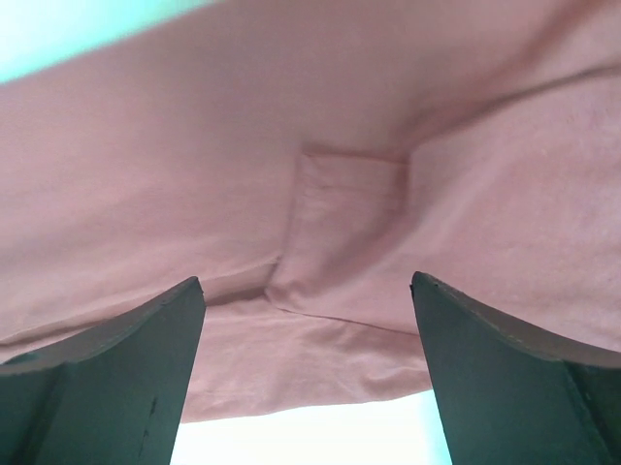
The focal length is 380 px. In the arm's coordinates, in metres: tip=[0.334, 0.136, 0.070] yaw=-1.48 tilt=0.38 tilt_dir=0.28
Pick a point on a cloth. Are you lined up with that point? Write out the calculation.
Cloth: at (296, 154)
Spot straight below the gripper: (314, 215)
Offset right in the picture ≈ -0.009 m
Offset up in the picture ≈ 0.034 m
Picture right, in the arm's axes = (cos(yaw), sin(yaw)) = (cos(-1.48), sin(-1.48)) = (0.091, -0.996)
Picture up, in the arm's axes = (-sin(yaw), cos(yaw)) = (0.996, 0.091)
Move = offset right * picture right + offset up * picture up = -0.009 * (0.091, -0.996) + 0.034 * (0.996, 0.091) = (0.033, 0.012) m
Target = tip + move = (0.334, 0.136) + (0.033, 0.012) = (0.367, 0.148) m
Length of the move = sqrt(0.033^2 + 0.012^2) = 0.035 m
Lined up (within 0.02 m)? 0.035 >= 0.02, so no
